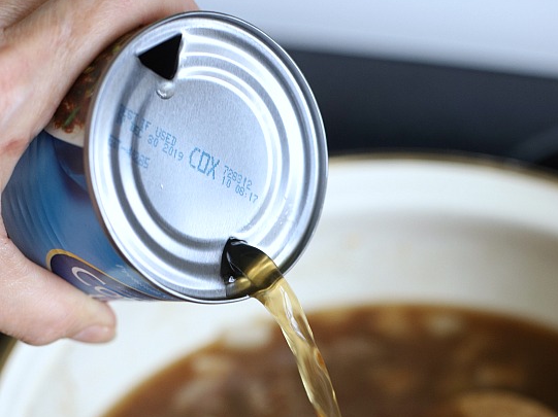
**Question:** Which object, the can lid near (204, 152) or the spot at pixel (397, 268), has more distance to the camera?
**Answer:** The spot at pixel (397, 268)

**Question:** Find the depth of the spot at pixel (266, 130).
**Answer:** 36.3 centimetres

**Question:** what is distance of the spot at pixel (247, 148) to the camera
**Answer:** 35.9 centimetres

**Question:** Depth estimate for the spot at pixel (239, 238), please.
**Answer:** 36.2 centimetres

